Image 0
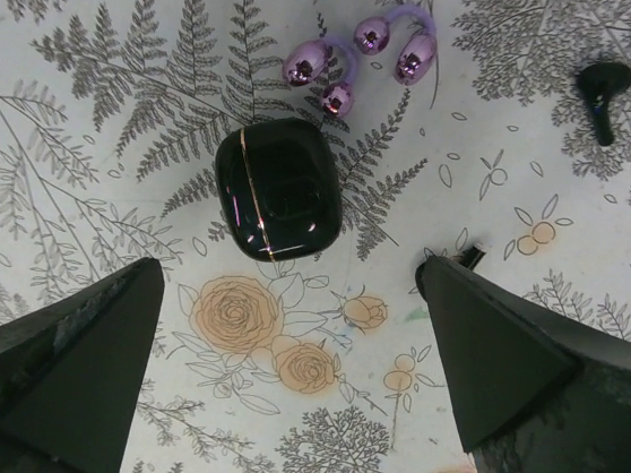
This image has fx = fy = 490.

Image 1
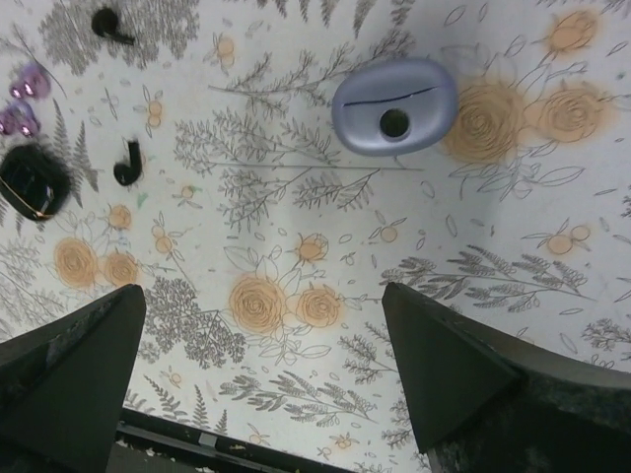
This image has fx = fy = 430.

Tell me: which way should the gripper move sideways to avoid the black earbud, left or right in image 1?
Right.
